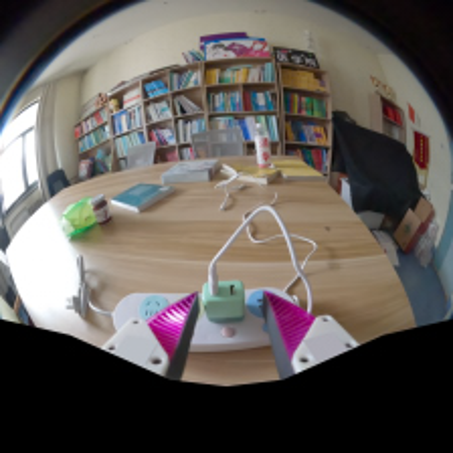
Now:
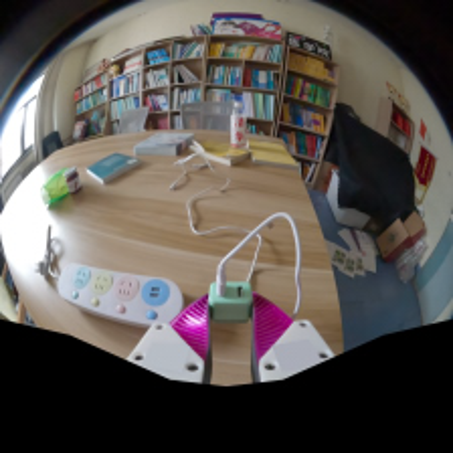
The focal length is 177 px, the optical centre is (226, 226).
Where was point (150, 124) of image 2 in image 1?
[158, 158]
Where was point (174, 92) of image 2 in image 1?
[179, 124]
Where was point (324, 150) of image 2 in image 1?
[330, 161]
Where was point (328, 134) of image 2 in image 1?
[331, 144]
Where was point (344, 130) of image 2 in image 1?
[345, 137]
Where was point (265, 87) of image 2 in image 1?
[266, 109]
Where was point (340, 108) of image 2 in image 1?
[337, 115]
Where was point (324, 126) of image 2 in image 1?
[326, 137]
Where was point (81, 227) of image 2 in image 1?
[125, 256]
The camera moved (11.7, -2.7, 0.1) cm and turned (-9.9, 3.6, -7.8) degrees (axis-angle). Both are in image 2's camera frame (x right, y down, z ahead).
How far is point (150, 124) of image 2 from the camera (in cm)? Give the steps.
In image 1: (158, 158)
Lens distortion: too large to triangulate
Estimated depth ≈ 181.6 cm
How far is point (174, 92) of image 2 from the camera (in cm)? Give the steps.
In image 1: (179, 124)
Lens distortion: too large to triangulate
Estimated depth ≈ 149.8 cm
